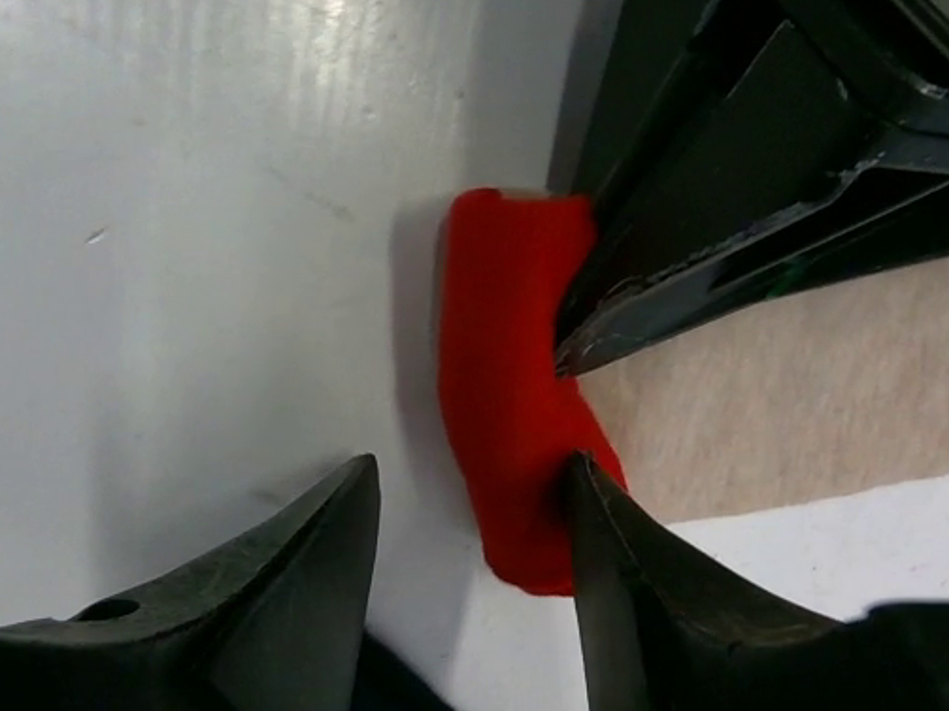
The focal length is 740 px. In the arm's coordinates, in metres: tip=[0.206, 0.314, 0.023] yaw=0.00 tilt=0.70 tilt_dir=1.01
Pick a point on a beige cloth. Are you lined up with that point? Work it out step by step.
Beige cloth: at (899, 376)
Spot straight below the gripper: (470, 474)
Offset right in the image ≈ 0.141 m
Offset up in the image ≈ -0.001 m
Image right, in the arm's axes = (cos(yaw), sin(yaw)) = (cos(0.00), sin(0.00)) = (1.000, 0.000)
Image up, in the arm's axes = (-sin(yaw), cos(yaw)) = (0.000, 1.000)
Move = offset right · image right + offset up · image up = 0.141 · (1.000, 0.000) + (-0.001) · (0.000, 1.000) = (0.141, -0.001) m
Target = tip + move = (0.206, 0.314) + (0.141, -0.001) = (0.347, 0.313) m
Distance to move = √(0.141² + (-0.001)²) = 0.141 m
Lined up (within 0.02 m)? 0.141 ≥ 0.02, so no
